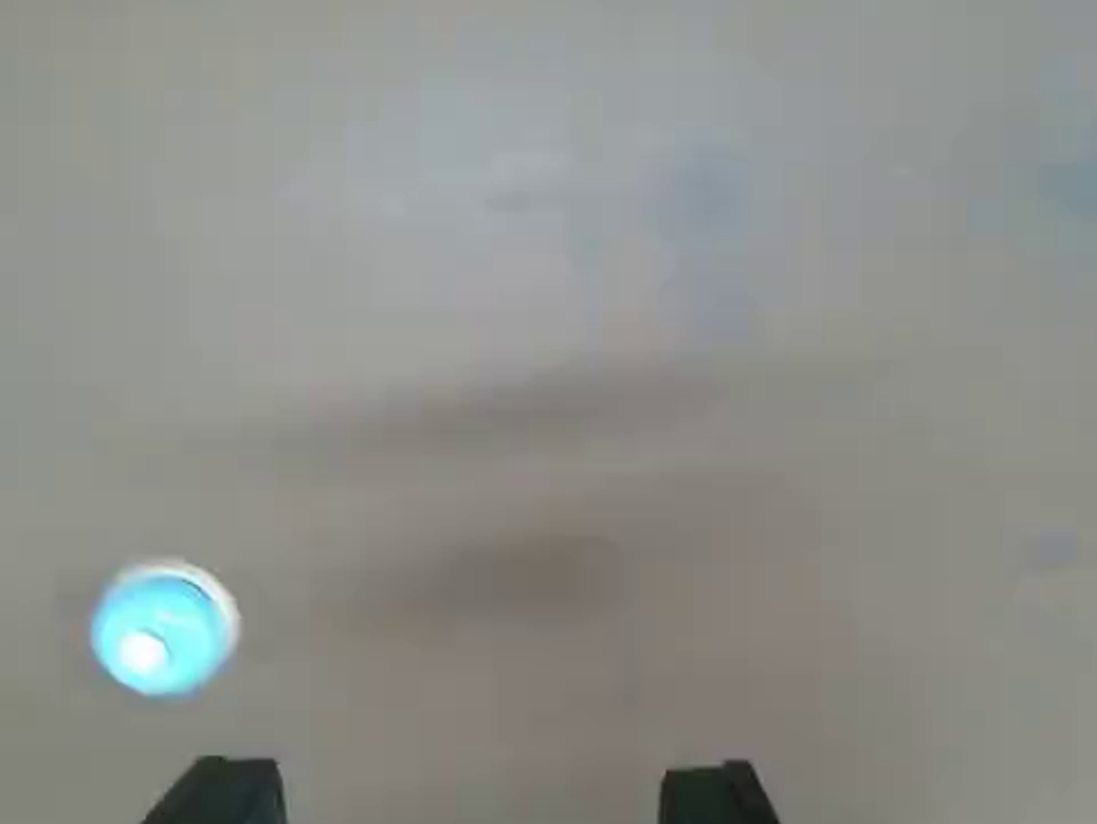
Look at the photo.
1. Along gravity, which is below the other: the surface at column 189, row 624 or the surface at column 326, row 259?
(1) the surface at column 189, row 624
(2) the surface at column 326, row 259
(2) the surface at column 326, row 259
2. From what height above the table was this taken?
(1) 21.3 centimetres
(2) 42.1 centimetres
(2) 42.1 centimetres
